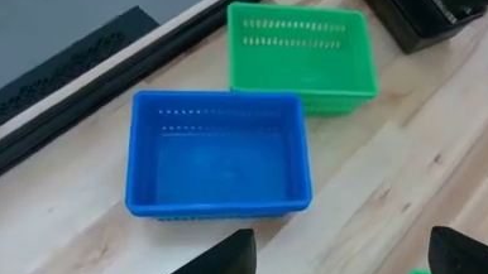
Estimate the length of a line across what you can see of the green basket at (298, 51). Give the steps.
Actual span ~ 16.9 cm
Edges: (231, 55), (373, 65)
Span in the image = sqrt((373 - 231)**2 + (65 - 55)**2) = 142 px
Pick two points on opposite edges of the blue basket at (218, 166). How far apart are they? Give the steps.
Actual span ~ 15.2 cm
Edges: (129, 155), (306, 155)
Span in the image = 306 - 129 = 177 px
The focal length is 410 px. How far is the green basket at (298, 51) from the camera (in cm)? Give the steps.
Depth = focal length * actual span / span in the image = 410 * 16.9 / 142 = 48.8 cm
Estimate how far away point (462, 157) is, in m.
0.50
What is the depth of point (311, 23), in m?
0.47
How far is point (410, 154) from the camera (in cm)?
48.6
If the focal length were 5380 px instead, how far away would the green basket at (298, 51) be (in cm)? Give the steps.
Depth = focal length * actual span / span in the image = 5380 * 16.9 / 142 = 640.3 cm
